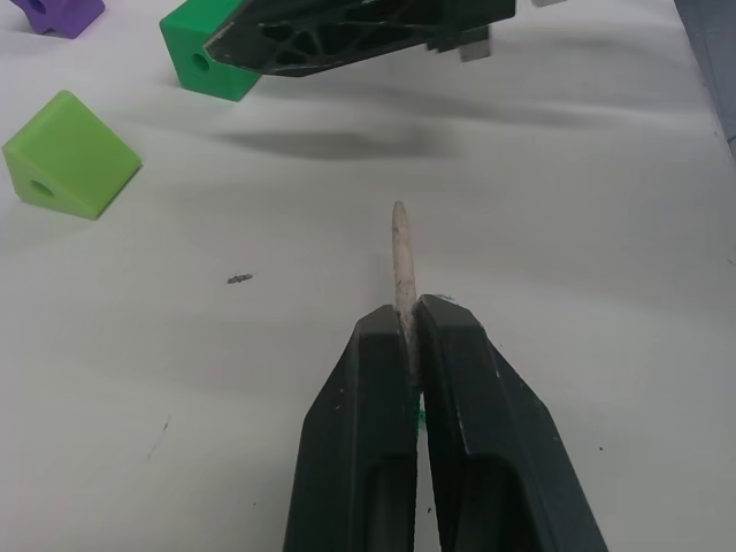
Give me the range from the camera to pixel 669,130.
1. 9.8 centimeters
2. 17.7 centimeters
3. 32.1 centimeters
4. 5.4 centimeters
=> 2.
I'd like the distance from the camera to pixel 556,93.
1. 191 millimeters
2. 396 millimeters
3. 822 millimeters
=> 1.
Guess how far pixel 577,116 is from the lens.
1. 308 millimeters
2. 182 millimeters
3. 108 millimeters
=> 2.
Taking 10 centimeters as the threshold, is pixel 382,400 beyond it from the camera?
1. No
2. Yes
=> 1.
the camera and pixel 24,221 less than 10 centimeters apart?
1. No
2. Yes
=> 1.
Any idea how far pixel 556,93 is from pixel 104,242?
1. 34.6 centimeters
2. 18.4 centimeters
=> 2.
